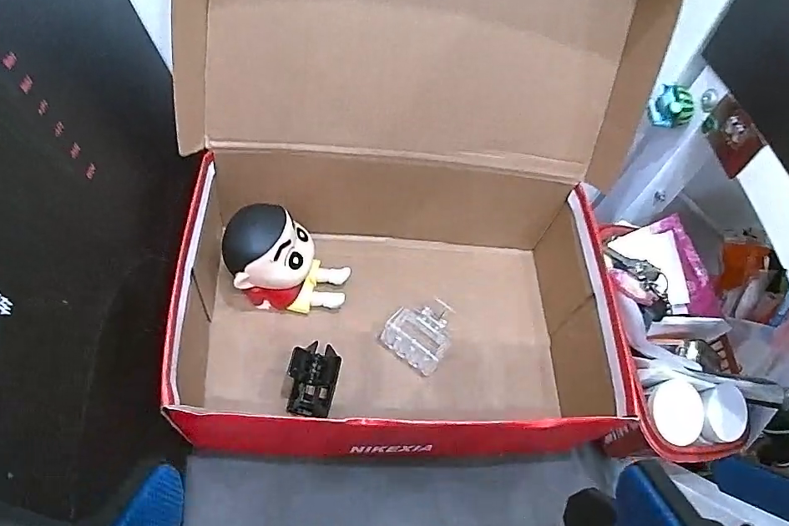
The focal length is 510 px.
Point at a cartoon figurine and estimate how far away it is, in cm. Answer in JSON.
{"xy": [270, 260], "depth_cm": 36.5}
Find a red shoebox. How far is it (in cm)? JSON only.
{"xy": [409, 61], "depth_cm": 33.3}
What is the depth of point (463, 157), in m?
0.391
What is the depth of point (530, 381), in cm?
44.4
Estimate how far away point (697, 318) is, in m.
0.388
